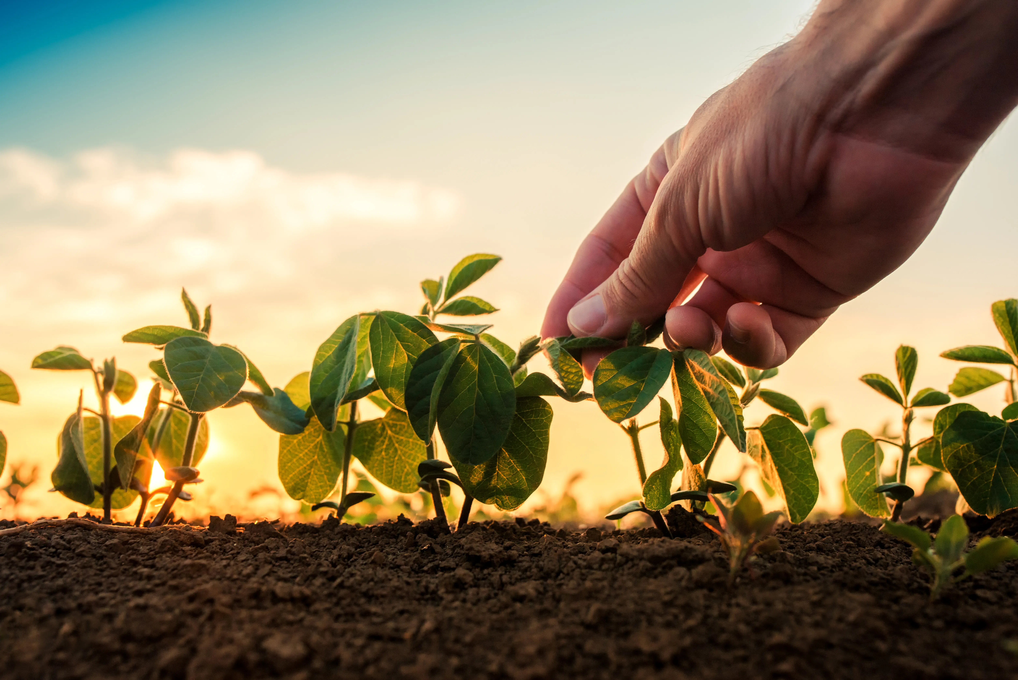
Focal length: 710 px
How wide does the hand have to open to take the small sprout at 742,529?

0.031 m.

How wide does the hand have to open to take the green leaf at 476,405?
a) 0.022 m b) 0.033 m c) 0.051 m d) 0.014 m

b

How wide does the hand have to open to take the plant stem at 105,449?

0.004 m.

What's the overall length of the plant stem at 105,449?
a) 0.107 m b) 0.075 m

b

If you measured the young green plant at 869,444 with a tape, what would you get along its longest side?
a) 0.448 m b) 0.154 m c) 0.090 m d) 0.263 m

c

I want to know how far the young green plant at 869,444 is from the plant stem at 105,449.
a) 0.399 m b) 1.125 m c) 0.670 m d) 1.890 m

a

